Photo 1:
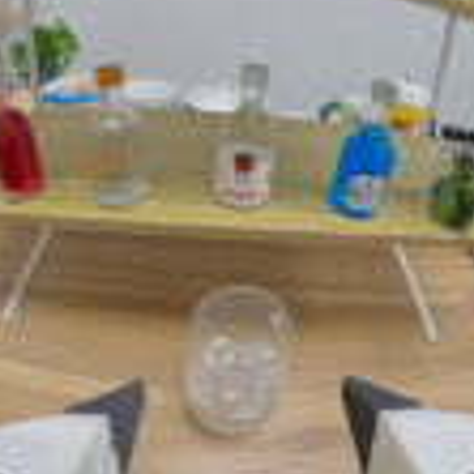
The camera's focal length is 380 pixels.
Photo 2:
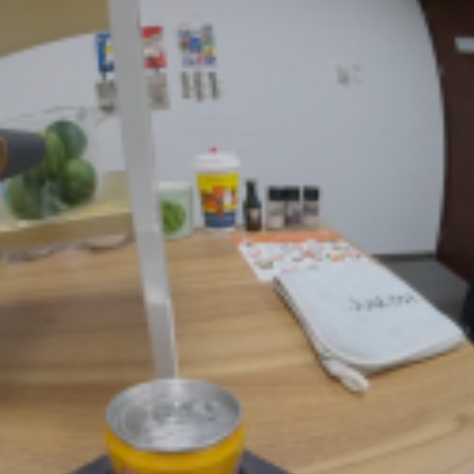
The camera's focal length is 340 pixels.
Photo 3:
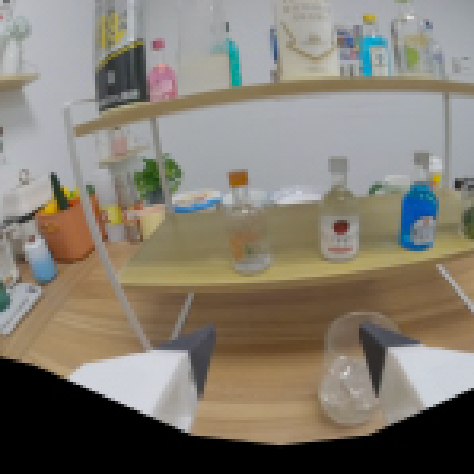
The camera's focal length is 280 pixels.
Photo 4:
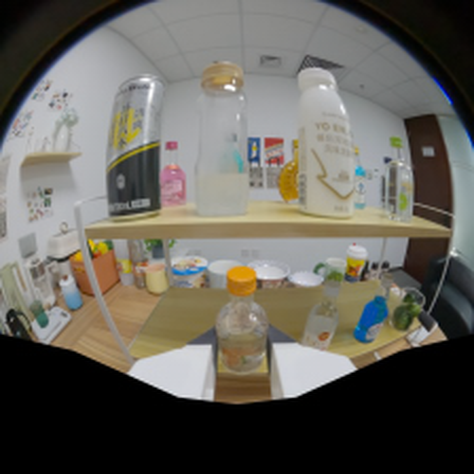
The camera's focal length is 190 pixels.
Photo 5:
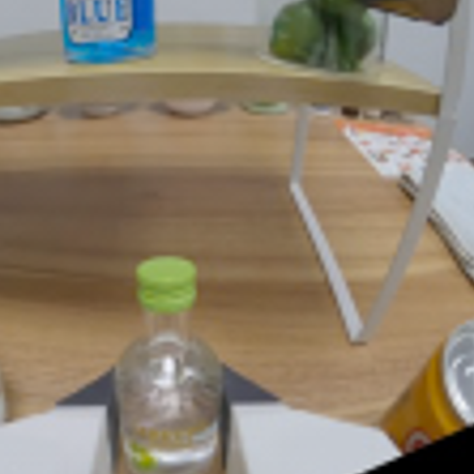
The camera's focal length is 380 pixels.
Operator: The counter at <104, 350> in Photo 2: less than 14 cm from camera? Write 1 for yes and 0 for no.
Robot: 0
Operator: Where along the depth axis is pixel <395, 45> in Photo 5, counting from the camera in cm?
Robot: Roughly 182.8 cm
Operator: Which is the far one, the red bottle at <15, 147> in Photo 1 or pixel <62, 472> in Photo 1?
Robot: The red bottle at <15, 147> in Photo 1
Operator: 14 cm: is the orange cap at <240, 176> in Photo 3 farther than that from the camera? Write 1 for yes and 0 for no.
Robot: 1
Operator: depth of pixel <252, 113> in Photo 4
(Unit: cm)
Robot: Roughly 165.9 cm
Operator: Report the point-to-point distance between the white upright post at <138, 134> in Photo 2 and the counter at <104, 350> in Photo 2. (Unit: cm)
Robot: Roughly 23.6 cm
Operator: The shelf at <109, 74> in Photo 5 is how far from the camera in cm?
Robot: Roughly 11.3 cm
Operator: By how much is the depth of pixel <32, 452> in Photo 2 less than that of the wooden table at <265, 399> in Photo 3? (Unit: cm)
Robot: 13.4 cm
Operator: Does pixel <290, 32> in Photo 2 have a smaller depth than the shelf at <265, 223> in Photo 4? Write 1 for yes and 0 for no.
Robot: 0
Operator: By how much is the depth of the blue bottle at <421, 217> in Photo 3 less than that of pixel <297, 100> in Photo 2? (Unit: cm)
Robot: 174.1 cm
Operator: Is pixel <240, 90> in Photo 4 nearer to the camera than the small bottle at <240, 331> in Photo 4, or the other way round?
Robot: The small bottle at <240, 331> in Photo 4
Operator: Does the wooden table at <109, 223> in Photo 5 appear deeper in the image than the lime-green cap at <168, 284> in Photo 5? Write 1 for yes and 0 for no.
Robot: 1
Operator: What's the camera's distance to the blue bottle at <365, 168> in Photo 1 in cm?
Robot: Roughly 23.8 cm
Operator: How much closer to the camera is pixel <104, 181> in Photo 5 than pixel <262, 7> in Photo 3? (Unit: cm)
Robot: 111.6 cm
